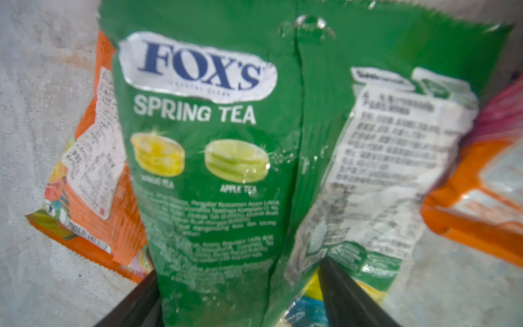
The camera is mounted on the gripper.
(1) If the image were spun half a turn in its own plane, would the orange snack packet seen at 88,216 lie to the right or left of the crinkly green packet seen at 297,111?
Solution: right
(2) Sideways bump of the orange snack packet seen at 88,216 with the gripper: leading edge is left or right, camera view?
Solution: left
